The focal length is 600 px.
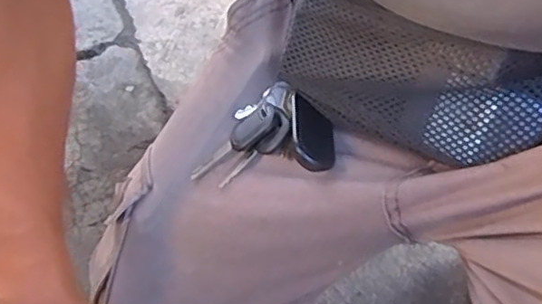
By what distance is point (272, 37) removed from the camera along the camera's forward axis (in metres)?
0.43

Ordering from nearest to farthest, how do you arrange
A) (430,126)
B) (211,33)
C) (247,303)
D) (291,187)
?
(430,126), (291,187), (247,303), (211,33)

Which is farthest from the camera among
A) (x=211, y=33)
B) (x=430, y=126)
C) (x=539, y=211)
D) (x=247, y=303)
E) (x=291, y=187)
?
(x=211, y=33)

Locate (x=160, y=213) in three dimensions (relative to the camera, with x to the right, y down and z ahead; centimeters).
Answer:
(-7.6, 4.2, 43.0)

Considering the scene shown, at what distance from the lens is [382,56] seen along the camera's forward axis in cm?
32.9

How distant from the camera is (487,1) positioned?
253mm

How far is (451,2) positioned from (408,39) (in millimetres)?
48

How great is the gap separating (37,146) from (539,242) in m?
0.27

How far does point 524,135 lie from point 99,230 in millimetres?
492

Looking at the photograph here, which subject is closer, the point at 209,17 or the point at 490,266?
the point at 490,266

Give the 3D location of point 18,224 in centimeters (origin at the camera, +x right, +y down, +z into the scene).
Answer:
(-14.7, 4.2, 36.3)

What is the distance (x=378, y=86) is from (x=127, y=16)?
2.022ft

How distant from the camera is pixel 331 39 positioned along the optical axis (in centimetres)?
34.8

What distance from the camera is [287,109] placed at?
1.317 ft

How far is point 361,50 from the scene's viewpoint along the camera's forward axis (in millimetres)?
335

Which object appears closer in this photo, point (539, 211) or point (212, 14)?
point (539, 211)

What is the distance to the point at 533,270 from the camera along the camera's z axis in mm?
258

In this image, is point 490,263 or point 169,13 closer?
point 490,263

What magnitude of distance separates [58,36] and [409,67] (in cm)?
19.5

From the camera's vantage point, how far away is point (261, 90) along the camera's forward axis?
0.42m

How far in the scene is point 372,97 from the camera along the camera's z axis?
34.6 cm

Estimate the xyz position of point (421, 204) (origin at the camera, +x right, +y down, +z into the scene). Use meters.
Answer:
(0.084, 0.028, 0.330)

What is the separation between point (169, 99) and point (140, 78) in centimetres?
5.6
